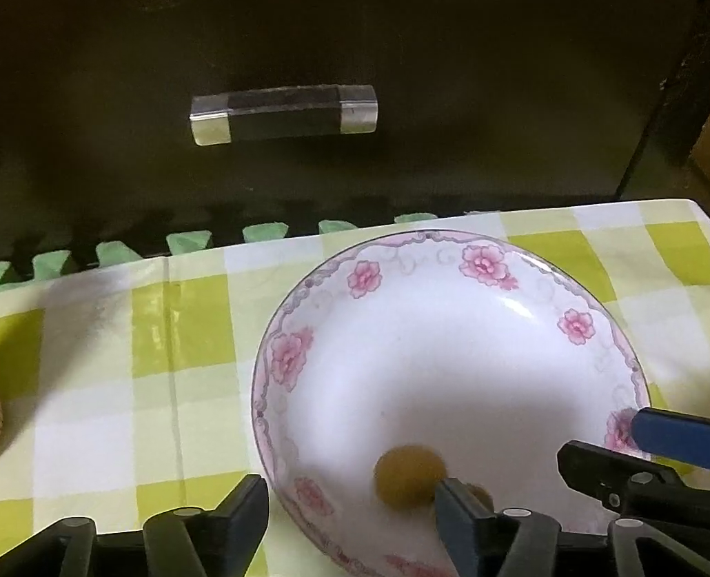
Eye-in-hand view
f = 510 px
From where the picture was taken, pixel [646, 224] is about 0.321 m away.
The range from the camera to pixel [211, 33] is 0.213 m.
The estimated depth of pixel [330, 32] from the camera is 0.223 m.
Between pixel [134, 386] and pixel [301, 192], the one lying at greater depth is pixel [301, 192].
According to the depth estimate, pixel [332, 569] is 0.191 m from the camera.
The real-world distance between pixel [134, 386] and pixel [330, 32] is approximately 0.195 m.
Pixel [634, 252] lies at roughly 0.306 m from the camera.
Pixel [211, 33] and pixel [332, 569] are 0.244 m apart.
